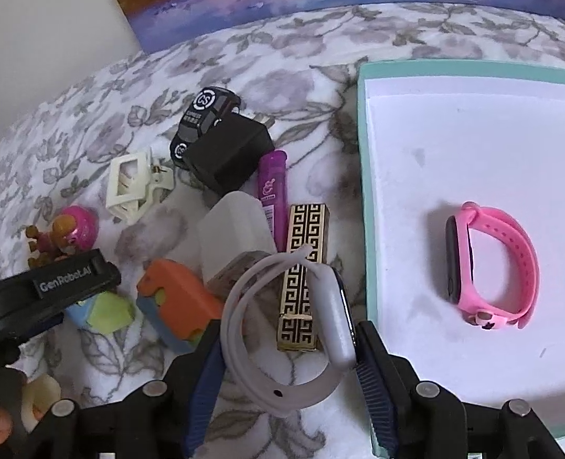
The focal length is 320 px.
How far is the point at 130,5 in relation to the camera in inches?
12.96

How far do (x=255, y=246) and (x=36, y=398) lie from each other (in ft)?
0.459

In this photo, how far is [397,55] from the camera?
0.244 m

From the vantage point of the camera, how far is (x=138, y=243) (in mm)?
228

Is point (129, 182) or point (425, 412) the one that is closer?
point (425, 412)

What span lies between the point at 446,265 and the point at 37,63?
2.371 ft

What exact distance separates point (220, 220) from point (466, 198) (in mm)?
144

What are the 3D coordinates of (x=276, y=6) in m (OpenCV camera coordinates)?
(-0.008, -0.274, 0.325)

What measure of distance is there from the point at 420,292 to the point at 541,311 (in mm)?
72

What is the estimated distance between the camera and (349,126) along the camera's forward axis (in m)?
0.219

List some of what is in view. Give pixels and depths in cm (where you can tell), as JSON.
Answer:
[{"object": "grey smartwatch", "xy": [333, 318], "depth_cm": 11.2}, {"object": "white adapter", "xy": [235, 234], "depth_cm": 16.1}, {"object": "purple tube", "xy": [274, 193], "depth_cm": 19.8}, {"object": "pink watch", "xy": [498, 268], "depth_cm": 14.5}, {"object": "teal-rimmed white tray", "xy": [370, 198], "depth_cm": 16.2}, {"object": "gold patterned box", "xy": [306, 273]}]

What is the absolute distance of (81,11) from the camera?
1.176 feet

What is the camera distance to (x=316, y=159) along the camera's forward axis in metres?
0.214

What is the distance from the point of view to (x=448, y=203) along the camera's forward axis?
17.0cm

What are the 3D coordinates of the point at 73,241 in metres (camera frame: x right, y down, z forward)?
(-0.173, 0.008, 0.226)

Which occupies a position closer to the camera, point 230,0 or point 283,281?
point 283,281

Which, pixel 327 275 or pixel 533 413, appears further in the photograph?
pixel 327 275

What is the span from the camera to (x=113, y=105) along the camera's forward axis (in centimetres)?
35.2
